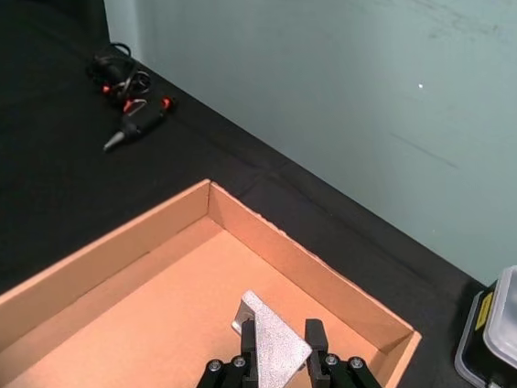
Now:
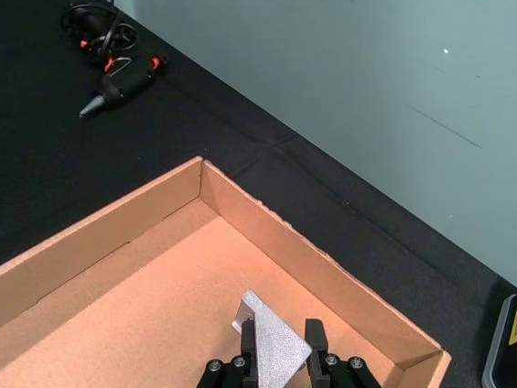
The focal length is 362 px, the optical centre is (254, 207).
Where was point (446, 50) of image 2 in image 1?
[420, 85]
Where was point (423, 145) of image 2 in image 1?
[408, 169]
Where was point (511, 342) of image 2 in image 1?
[476, 328]
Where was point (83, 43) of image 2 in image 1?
[106, 88]
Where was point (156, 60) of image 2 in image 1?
[166, 101]
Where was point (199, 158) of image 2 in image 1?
[208, 180]
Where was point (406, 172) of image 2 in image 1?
[395, 194]
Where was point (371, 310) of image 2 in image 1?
[355, 302]
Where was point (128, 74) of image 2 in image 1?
[144, 113]
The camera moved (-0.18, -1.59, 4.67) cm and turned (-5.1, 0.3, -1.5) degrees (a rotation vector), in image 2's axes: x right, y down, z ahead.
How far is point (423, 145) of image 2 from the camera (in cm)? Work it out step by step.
Match in image 1: (408, 169)
Lens distortion: small
Without the rotation = (408, 169) rotated by (5.1, -0.3, 1.5) degrees = (409, 140)
Shift in x = 409 - 423 = -14 px
Pixels from centre = 409 - 254 = 155 px
Depth = (focal length * move right - pixels from centre * move ahead) / shift = (362 * (-0.18) - 155 * 4.67) / (-14) = (-65.16 - 723.85) / (-14) = -789.01 / (-14) = 56.4 cm
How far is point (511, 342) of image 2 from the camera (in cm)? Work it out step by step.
Match in image 1: (476, 328)
Lens distortion: small
Without the rotation = (476, 328) rotated by (5.1, -0.3, 1.5) degrees = (465, 298)
Shift in x = 465 - 511 = -46 px
Pixels from centre = 465 - 254 = 211 px
Depth = (focal length * move right - pixels from centre * move ahead) / shift = (362 * (-0.18) - 211 * 4.67) / (-46) = (-65.16 - 985.37) / (-46) = -1050.53 / (-46) = 22.8 cm
